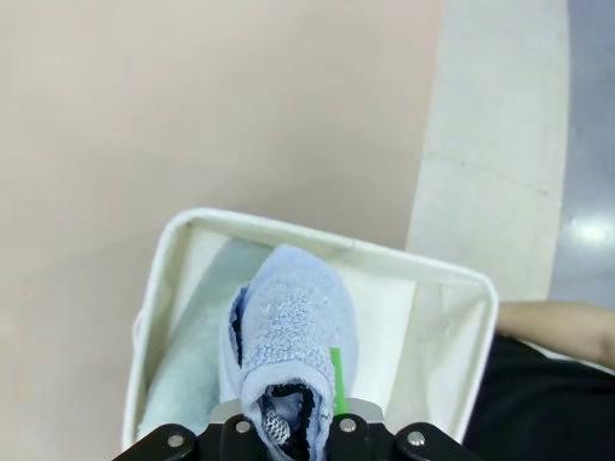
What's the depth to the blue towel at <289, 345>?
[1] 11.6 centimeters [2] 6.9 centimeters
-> 1
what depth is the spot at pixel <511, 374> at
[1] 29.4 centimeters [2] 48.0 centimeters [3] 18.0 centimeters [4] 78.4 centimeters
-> 2
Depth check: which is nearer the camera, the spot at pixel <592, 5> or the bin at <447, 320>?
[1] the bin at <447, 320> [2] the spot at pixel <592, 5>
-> 1
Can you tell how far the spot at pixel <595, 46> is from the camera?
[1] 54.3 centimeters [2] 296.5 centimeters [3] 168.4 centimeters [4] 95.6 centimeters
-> 3
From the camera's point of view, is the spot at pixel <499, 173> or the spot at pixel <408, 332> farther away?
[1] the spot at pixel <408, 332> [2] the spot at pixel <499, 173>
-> 2
